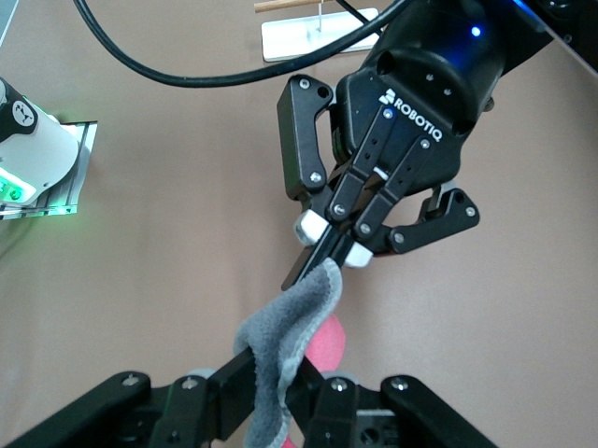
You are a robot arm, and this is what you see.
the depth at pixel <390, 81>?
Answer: Roughly 8.4 in.
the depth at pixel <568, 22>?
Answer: Roughly 7.4 in.
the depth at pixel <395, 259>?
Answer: Roughly 20.7 in.
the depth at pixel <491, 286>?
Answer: Roughly 19.6 in.
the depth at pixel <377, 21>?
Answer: Roughly 7.9 in.
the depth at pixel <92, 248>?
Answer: Roughly 22.4 in.
